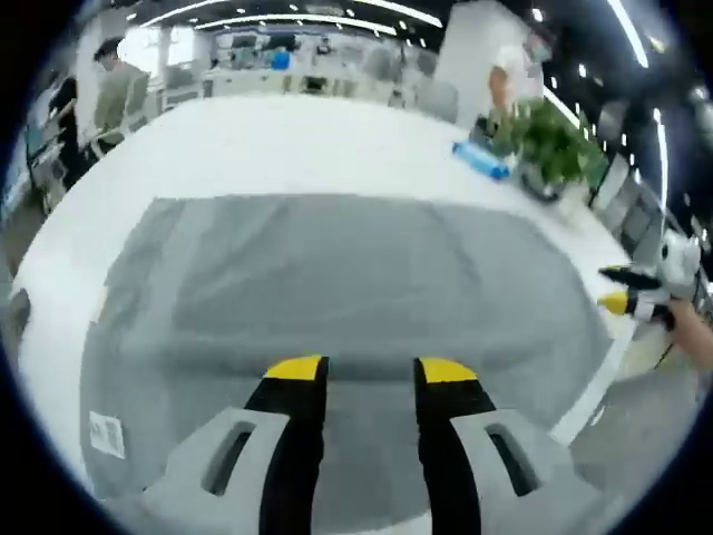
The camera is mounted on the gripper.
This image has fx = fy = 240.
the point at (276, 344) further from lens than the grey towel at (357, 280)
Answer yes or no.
no

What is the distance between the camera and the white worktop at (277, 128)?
0.537 meters

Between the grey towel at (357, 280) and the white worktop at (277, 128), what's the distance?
0.531 meters

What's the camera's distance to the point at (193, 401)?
0.105 meters

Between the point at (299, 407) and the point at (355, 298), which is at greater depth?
the point at (355, 298)

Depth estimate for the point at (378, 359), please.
0.182 meters

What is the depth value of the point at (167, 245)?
0.183 meters

